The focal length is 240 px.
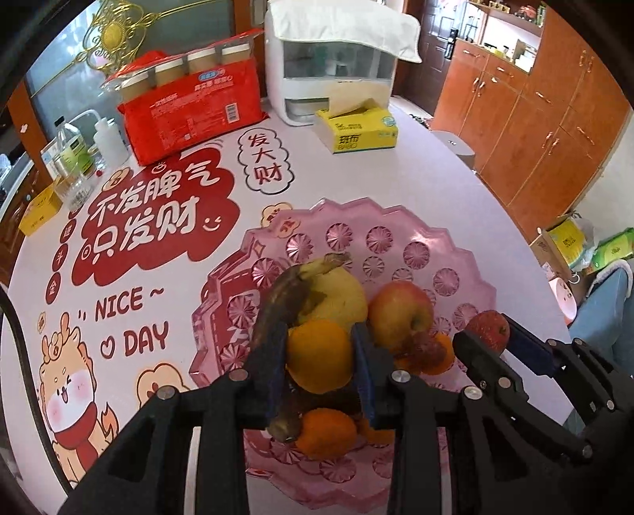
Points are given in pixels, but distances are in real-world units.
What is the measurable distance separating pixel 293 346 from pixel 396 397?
0.164 ft

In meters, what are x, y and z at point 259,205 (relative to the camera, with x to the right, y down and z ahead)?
(-0.078, -0.089, 0.326)

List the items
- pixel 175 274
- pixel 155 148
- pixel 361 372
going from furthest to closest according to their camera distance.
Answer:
pixel 155 148
pixel 175 274
pixel 361 372

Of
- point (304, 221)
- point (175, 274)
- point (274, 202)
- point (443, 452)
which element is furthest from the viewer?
point (274, 202)

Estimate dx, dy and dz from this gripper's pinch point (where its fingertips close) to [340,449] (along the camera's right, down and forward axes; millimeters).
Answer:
(17, 91, 4)

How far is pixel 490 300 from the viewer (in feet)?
0.633

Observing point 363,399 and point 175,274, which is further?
point 175,274

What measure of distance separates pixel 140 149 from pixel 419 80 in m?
3.085

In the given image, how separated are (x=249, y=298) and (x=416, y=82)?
323.9 centimetres

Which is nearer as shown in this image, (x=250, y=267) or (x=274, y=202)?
(x=250, y=267)

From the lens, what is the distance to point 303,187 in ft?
1.142

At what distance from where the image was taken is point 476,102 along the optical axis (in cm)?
119.3

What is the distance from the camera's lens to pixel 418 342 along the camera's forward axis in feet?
0.562

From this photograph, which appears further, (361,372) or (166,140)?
(166,140)

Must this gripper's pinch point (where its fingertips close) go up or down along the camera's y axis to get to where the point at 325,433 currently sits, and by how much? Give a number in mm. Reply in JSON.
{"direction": "down", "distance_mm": 76}

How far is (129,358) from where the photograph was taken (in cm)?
20.8

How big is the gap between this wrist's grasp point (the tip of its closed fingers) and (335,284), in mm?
69

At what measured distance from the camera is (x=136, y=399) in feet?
0.612

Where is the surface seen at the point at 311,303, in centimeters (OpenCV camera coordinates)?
(-0.3, 2.8, 19.3)

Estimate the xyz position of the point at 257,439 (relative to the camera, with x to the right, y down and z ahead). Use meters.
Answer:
(-0.053, 0.155, 0.178)

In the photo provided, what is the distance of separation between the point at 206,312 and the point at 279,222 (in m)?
0.106

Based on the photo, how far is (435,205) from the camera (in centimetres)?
34.6

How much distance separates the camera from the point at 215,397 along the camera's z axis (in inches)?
2.55

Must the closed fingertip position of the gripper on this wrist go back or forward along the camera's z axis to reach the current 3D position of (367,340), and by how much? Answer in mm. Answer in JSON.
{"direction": "back", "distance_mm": 30}

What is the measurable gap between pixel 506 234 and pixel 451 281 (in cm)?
23.5

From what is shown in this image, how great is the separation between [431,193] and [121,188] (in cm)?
57.9

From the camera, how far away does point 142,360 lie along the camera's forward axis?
211 mm
